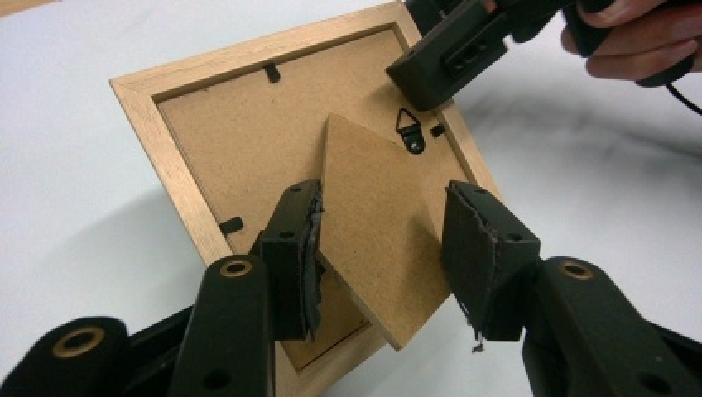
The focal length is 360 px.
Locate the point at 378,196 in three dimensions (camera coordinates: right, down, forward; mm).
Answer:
(8, -1, 103)

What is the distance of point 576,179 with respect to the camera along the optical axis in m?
0.219

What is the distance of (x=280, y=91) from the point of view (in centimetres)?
12.4

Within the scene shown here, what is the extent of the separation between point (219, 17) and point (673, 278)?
0.362m

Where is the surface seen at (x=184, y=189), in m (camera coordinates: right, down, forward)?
(-0.046, -0.003, 0.098)

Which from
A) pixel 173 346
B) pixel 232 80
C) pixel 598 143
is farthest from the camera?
pixel 598 143

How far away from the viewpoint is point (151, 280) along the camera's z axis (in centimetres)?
16.2

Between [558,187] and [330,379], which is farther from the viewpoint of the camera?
[558,187]

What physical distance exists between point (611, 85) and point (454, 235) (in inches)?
11.32

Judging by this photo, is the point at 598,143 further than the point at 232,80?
Yes

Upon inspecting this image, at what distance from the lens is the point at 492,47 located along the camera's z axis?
13.9cm

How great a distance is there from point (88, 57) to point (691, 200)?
0.412m

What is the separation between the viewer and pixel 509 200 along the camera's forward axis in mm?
205

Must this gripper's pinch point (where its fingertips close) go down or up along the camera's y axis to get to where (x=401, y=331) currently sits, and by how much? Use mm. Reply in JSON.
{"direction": "down", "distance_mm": 23}

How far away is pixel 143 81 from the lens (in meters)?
0.099

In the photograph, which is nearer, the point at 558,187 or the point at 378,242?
the point at 378,242

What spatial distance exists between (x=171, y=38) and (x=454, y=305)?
28.4 centimetres

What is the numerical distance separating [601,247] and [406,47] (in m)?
0.147

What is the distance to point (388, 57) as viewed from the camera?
15.5 centimetres

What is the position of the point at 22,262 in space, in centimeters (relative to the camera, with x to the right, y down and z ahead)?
(-15.0, 2.9, 16.3)

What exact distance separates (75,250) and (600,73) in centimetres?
27.3

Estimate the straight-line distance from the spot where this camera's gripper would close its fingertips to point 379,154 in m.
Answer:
0.025

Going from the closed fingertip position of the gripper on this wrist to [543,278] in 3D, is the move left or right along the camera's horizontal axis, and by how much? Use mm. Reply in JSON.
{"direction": "right", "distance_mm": 26}

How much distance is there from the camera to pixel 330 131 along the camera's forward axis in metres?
0.118

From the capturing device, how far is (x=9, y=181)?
0.621ft

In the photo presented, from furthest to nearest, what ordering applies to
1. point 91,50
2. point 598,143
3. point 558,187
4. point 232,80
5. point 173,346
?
point 91,50 > point 598,143 > point 558,187 > point 232,80 > point 173,346

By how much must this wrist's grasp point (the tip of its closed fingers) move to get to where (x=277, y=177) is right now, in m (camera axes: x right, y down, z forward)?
(-0.033, -0.014, 0.002)
